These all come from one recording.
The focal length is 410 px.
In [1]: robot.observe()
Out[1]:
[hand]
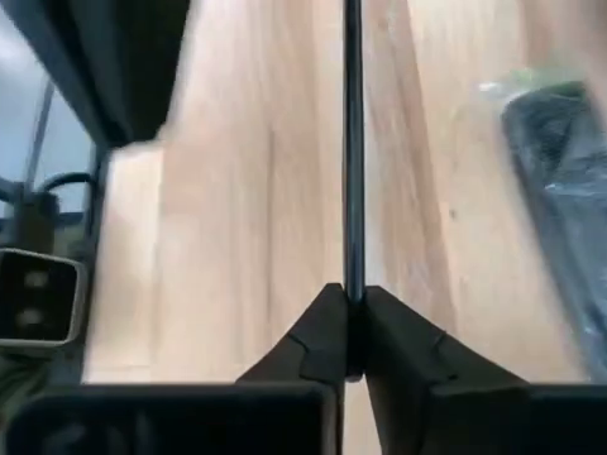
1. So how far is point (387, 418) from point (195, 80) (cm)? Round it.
around 21 cm
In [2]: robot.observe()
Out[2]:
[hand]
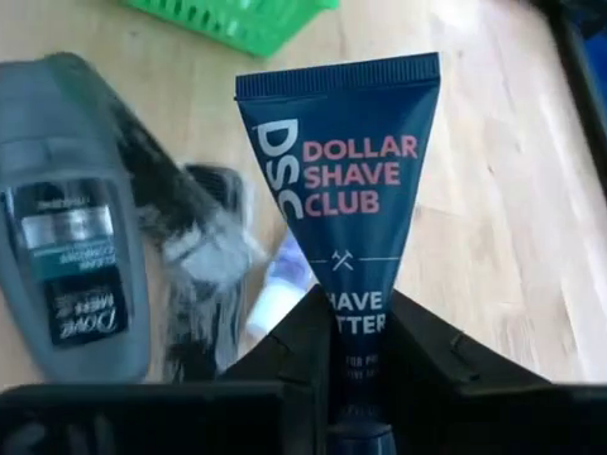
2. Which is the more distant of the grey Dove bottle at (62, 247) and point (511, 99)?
point (511, 99)
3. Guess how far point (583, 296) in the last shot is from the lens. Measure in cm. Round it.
around 31 cm
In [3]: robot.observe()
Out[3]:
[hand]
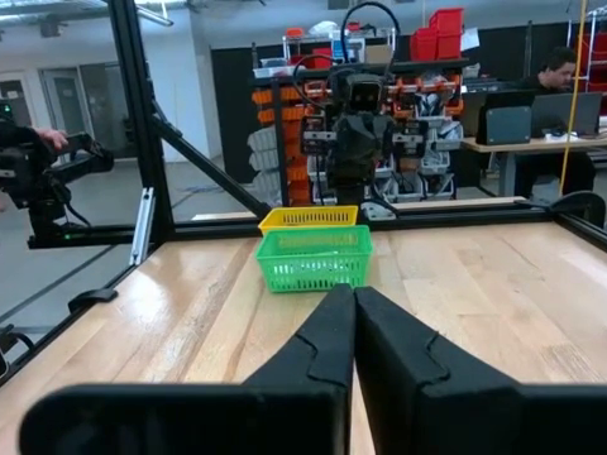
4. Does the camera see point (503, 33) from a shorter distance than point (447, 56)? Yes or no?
no
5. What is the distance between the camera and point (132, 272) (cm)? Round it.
around 66 cm
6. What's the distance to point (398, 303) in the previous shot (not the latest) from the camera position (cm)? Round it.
around 9 cm
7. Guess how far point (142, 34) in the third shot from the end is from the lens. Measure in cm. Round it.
around 10 cm
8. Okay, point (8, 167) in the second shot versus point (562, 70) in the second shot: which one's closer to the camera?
point (8, 167) in the second shot
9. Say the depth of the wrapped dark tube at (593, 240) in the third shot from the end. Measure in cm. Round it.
around 12 cm
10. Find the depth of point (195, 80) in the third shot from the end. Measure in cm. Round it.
around 23 cm
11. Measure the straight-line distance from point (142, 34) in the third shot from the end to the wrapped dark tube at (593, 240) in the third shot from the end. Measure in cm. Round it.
around 14 cm
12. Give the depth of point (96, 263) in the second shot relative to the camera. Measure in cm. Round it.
around 13 cm
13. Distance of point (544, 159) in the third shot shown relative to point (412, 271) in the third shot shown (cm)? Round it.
around 199 cm
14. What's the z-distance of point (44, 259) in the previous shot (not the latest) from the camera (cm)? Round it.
around 12 cm
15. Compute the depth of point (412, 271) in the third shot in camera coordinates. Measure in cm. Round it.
around 58 cm
